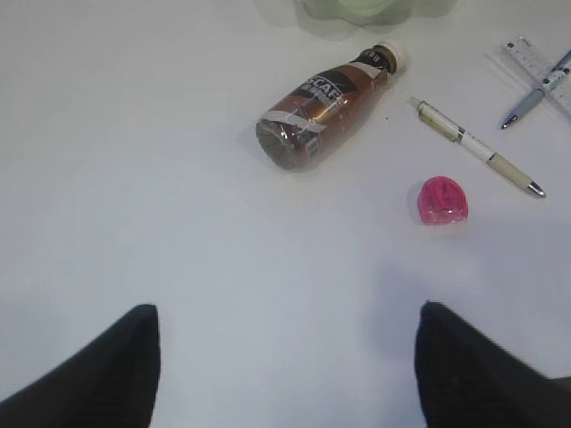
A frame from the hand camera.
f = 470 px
Input: Give the along-axis distance from the fingertip plane to the pen. Answer in a sentence.
Output: Ignoring sideways offset, the pen is ahead of the fingertips along the approach axis by 0.321 metres.
Input: How far is the bottle from the end of the gripper fingers? Answer in a sentence.
Output: Distance from the claw tips to the bottle is estimated at 0.310 metres.
Input: Measure the sideways offset of the pen from the jaws. Answer in a sentence.
Output: Measured sideways from the fingers, the position of the pen is 0.176 metres right.
